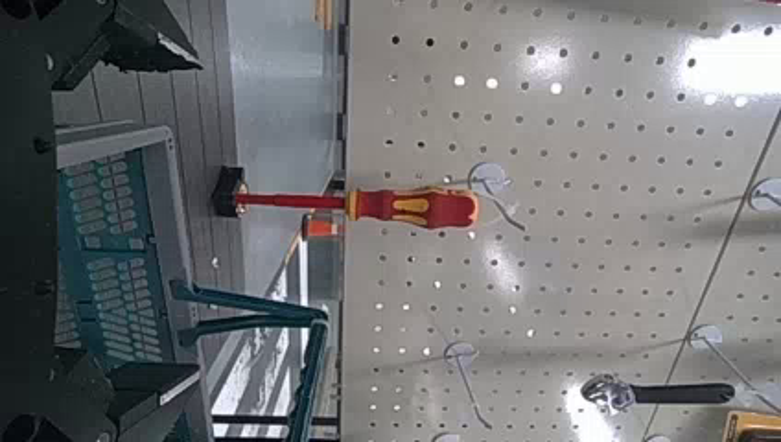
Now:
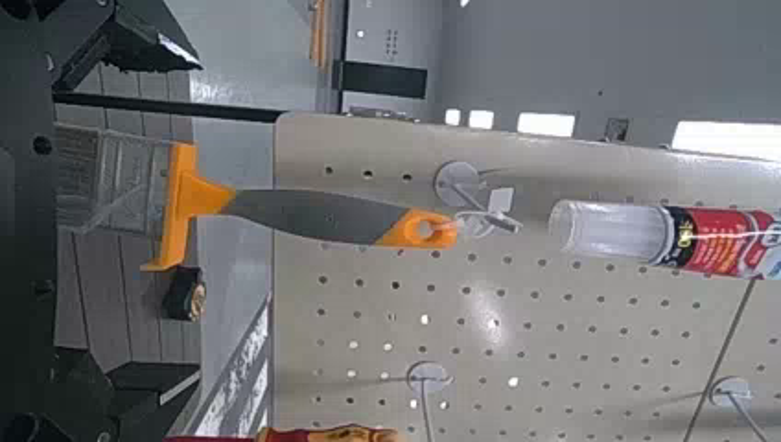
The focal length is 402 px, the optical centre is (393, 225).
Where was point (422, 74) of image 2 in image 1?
hidden
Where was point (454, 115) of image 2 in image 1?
hidden
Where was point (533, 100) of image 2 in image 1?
hidden
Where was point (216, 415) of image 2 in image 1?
[244, 366]
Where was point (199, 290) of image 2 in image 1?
[243, 188]
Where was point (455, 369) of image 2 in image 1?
[513, 171]
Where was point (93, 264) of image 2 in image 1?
hidden
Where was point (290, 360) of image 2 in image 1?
[362, 162]
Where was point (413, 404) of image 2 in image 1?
hidden
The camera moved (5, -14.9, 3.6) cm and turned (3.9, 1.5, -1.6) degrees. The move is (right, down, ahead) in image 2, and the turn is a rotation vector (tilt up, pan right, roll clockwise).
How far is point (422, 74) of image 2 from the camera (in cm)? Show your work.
In image 1: hidden, so can't triangulate
Depth ≈ 355.9 cm
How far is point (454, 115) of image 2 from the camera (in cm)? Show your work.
In image 1: hidden, so can't triangulate
Depth ≈ 328.6 cm
